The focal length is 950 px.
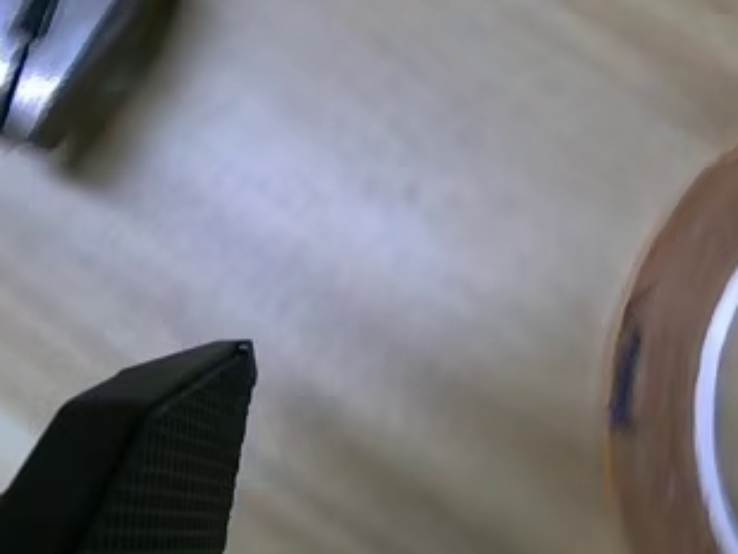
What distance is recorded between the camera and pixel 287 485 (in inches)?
6.19

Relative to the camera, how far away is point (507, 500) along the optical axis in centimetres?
15.4

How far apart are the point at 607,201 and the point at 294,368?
0.061m

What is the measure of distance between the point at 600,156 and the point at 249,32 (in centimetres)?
6.5

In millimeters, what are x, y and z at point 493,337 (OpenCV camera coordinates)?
(21, 10, 159)

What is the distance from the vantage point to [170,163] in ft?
0.539

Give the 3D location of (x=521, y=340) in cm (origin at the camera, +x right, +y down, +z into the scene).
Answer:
(2.6, 1.1, 15.8)

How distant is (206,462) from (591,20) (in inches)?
4.49

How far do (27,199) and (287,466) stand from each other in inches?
2.47

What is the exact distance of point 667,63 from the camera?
0.165 metres

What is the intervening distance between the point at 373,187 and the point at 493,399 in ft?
0.137

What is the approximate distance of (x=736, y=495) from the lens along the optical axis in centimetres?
15.1

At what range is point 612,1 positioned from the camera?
167 millimetres

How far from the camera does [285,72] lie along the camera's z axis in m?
0.166

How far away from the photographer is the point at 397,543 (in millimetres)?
155

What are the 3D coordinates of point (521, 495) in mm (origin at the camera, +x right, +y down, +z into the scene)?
(26, 36, 154)

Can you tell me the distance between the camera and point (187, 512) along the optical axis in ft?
0.275

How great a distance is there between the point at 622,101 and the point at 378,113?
0.043 meters
